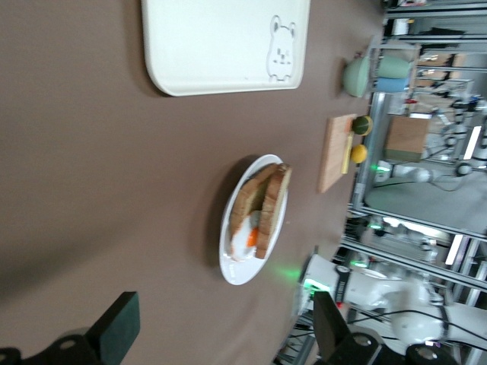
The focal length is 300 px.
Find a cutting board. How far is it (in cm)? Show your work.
Position in the image: (338, 125)
Edges: (329, 186), (342, 115)
Size in pixels = sqrt((342 - 329)**2 + (186 - 115)**2) = 72 px
Real size ~ 24.2 cm
Depth = focal length * real size / size in pixels = 300 * 24.2 / 72 = 100.8 cm
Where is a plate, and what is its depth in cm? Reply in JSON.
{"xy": [239, 273], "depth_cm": 49.6}
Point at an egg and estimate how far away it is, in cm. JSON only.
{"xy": [244, 239], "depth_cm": 45.7}
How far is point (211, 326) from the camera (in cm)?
50.5
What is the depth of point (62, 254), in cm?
24.0
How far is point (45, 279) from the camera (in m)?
0.231
